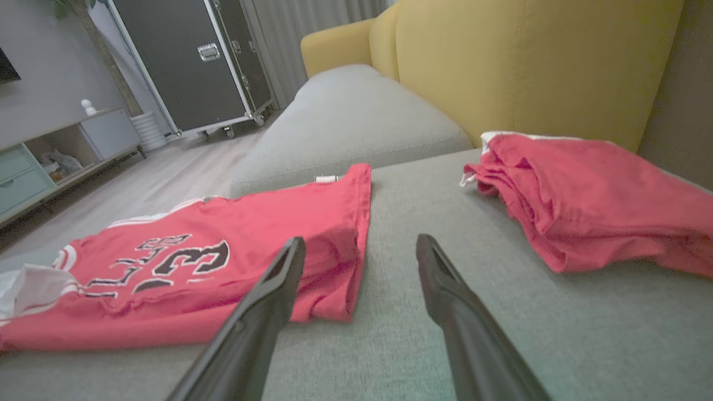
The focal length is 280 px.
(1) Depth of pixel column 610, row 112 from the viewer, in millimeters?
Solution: Approx. 484 mm
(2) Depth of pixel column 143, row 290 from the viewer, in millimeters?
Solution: Approx. 233 mm
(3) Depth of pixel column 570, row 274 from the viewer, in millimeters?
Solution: Approx. 180 mm
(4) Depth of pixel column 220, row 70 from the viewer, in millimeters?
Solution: Approx. 2208 mm
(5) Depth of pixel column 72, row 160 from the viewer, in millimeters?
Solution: Approx. 2054 mm
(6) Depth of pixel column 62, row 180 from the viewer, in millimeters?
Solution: Approx. 1909 mm
